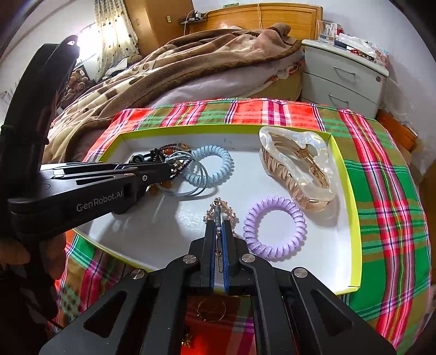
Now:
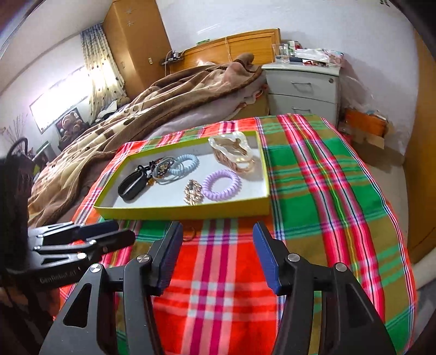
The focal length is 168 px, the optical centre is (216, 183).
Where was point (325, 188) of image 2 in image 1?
[397, 251]
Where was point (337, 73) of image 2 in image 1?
[387, 73]
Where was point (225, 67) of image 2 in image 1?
[256, 34]
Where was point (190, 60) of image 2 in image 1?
[214, 22]
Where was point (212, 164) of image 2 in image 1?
[256, 174]
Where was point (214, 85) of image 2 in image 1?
[241, 50]
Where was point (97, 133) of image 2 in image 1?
[99, 92]
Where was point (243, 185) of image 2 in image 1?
[309, 233]
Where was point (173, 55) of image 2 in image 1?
[195, 15]
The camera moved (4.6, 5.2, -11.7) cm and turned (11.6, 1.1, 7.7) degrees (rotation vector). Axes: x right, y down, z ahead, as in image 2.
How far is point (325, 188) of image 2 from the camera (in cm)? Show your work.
In image 1: (397, 251)
Lens distortion: too large to triangulate
Depth by eye ~ 18.7 cm
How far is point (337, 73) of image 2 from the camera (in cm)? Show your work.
In image 1: (387, 73)
Lens distortion: too large to triangulate
Depth by eye ~ 46.6 cm
